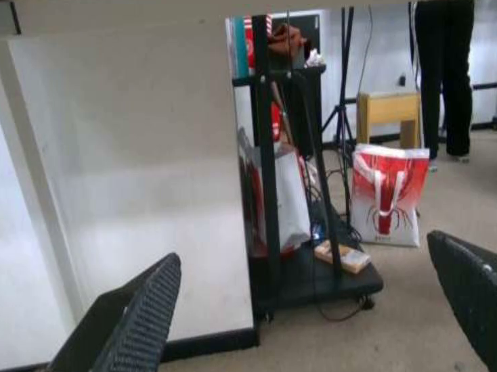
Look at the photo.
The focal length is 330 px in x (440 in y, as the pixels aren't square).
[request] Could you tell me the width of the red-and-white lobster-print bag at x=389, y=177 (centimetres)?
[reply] 26.5
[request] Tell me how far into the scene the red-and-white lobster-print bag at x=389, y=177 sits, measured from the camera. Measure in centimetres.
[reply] 134.0
